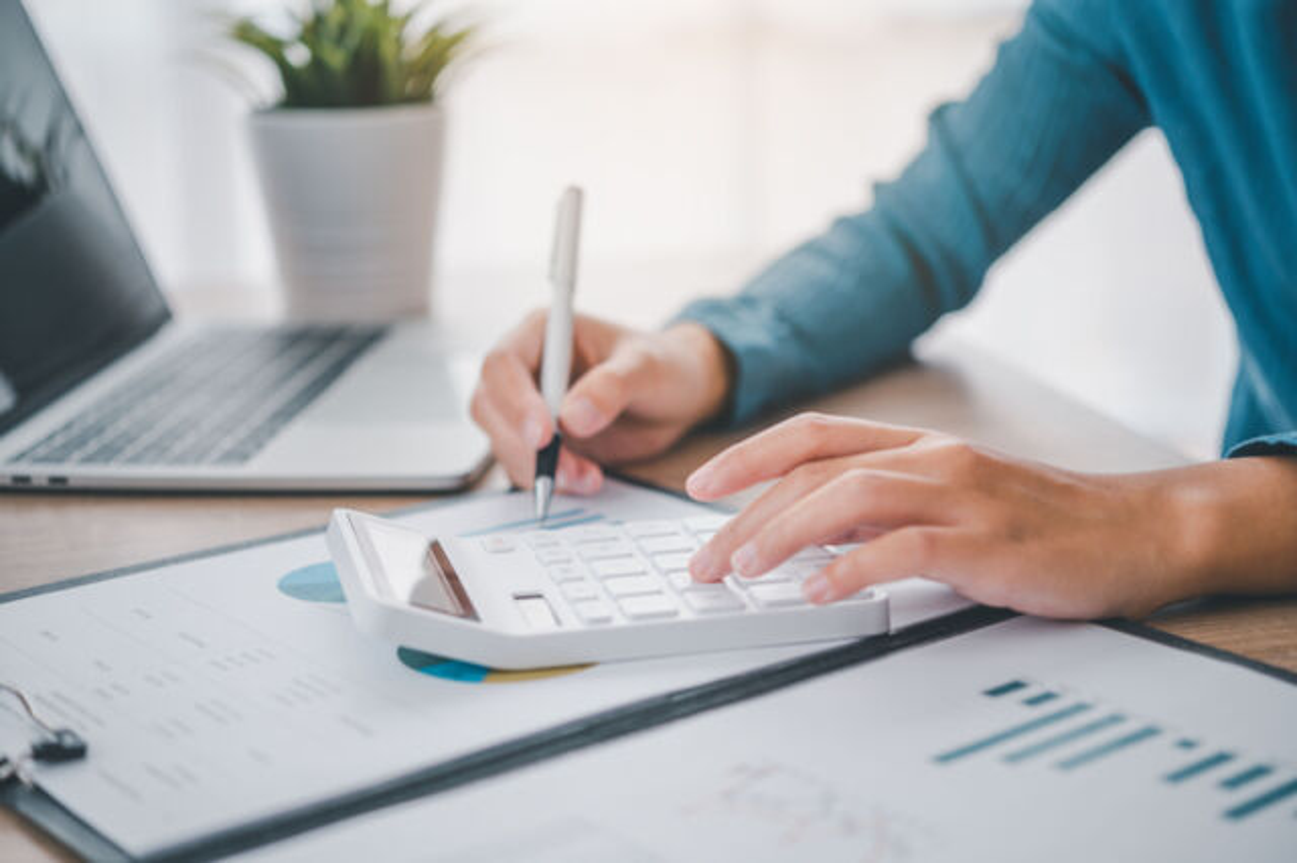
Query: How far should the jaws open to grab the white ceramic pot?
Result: 116 mm.
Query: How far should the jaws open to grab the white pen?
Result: 10 mm.
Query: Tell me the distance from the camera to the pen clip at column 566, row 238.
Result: 801 mm.
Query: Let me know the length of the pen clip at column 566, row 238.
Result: 40 mm.
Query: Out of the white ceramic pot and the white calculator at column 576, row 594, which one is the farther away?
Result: The white ceramic pot.
